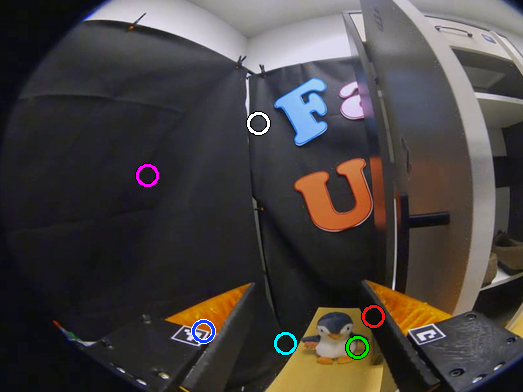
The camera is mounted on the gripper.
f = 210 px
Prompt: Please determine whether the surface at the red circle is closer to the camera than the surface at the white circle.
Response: yes

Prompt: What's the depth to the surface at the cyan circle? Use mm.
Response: 930 mm

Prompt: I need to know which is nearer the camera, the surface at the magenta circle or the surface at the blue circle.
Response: the surface at the blue circle

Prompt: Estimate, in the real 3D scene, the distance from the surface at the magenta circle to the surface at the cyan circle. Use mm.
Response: 1189 mm

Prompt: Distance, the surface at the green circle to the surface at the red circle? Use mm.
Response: 578 mm

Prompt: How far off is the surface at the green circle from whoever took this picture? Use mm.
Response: 421 mm

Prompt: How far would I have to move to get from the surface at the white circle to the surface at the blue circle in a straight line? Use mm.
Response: 943 mm

